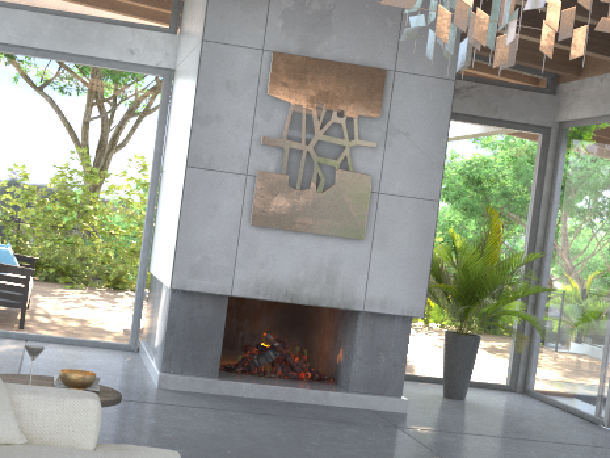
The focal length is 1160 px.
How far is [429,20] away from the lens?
12.8ft

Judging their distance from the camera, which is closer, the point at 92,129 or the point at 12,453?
the point at 12,453

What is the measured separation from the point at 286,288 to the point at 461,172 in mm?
3210

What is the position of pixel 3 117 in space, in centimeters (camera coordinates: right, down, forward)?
(-278, -103, 1066)

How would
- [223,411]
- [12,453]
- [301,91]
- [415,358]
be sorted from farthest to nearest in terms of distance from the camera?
[415,358] → [301,91] → [223,411] → [12,453]

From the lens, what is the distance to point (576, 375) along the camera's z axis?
1064 centimetres

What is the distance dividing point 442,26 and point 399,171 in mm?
5730

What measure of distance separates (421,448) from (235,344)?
11.9ft

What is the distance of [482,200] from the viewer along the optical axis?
11.6 meters

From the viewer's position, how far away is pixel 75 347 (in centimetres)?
1067

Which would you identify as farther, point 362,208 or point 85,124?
point 85,124

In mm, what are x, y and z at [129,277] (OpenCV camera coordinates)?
(-1658, 458, 10935)

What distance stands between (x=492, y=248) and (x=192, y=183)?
10.3ft

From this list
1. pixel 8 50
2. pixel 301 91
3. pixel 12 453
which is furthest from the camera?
pixel 8 50

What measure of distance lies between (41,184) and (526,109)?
4802 millimetres

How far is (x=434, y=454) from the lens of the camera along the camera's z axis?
763 centimetres

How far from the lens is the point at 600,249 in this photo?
1051 centimetres

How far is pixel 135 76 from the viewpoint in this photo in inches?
429

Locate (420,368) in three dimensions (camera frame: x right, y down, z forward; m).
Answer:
(1.14, 1.38, 11.56)

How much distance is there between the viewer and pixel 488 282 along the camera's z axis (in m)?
10.2

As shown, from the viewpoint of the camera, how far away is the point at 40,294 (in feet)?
35.3

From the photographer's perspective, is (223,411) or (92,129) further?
(92,129)

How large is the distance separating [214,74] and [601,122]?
3.93 metres
